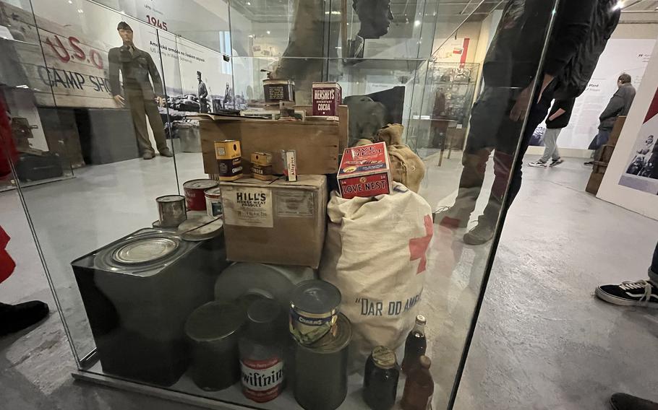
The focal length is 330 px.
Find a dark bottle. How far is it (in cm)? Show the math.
Position in the image: (414, 345)
Edges: (406, 374), (423, 316)
Size in the image = √((423 - 406)² + (374 - 316)²) = 60 px
Physical size ≈ 18.9 cm
Distance = focal length · physical size / size in the image = 330 · 18.9 / 60 = 103.9 cm
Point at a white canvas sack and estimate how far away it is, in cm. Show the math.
Position in the image: (377, 263)
Edges: (361, 361), (393, 182)
Size in the image = √((393 - 361)² + (361 - 182)²) = 182 px
Physical size ≈ 57.0 cm
Distance = focal length · physical size / size in the image = 330 · 57.0 / 182 = 103.4 cm
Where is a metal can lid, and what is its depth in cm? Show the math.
Position in the image: (145, 250)
Edges: (112, 256), (179, 243)
Size in the image = √((179 - 112)² + (256 - 243)²) = 68 px
Physical size ≈ 21.1 cm
Distance = focal length · physical size / size in the image = 330 · 21.1 / 68 = 102.4 cm
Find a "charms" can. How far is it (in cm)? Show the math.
Position in the image: (313, 310)
Edges: (301, 343), (323, 281)
Size in the image = √((323 - 301)² + (343 - 281)²) = 66 px
Physical size ≈ 18.2 cm
Distance = focal length · physical size / size in the image = 330 · 18.2 / 66 = 91.0 cm
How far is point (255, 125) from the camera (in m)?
1.096
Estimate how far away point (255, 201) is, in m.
1.005
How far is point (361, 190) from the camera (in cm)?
111.9
